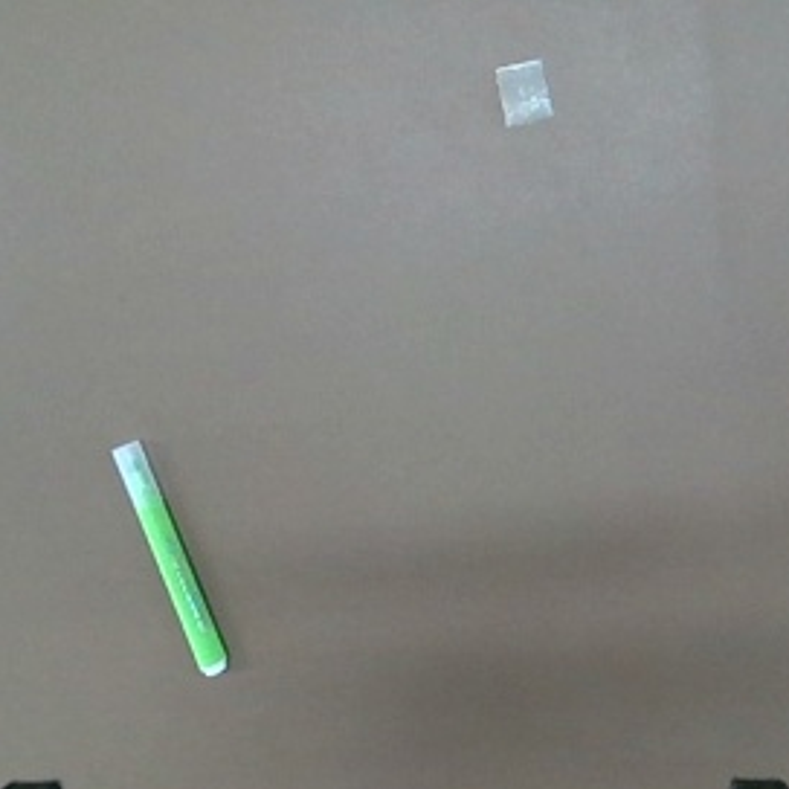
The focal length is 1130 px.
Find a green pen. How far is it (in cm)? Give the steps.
Location: (172, 558)
Edge pixels: (126, 445), (219, 674)
Apparent size = sqrt((219 - 126)**2 + (674 - 445)**2) = 247 px
Physical size ~ 13.2 cm
Depth = focal length * physical size / apparent size = 1130 * 13.2 / 247 = 60.4 cm
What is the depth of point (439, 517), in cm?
58.6
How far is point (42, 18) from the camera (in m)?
0.574
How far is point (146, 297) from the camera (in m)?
0.587
